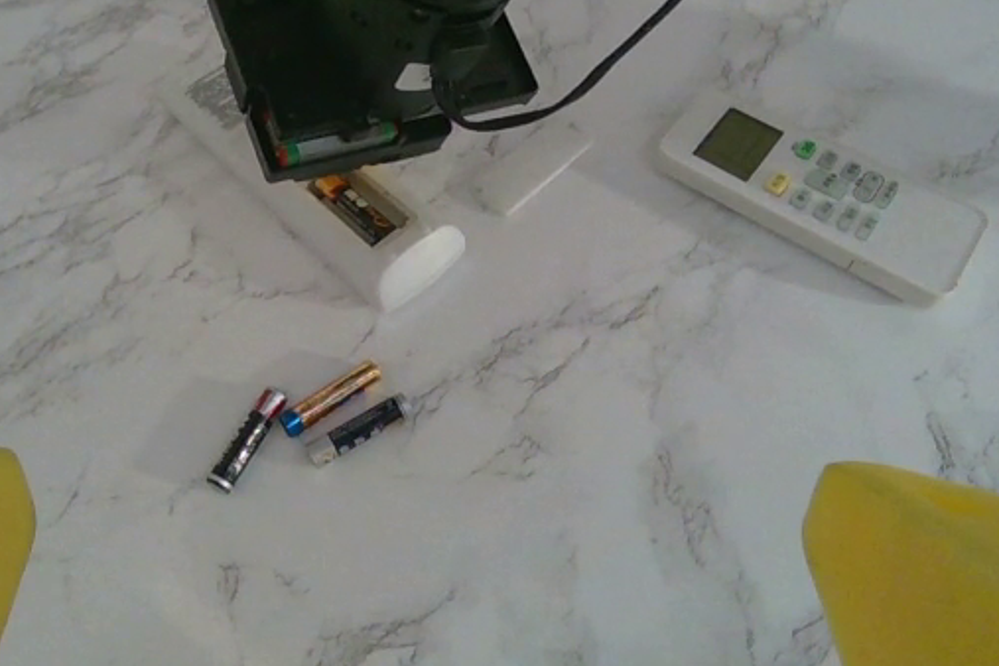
The gap between the jaw tips and the white remote control located at <901, 235> is about 30.0 cm.
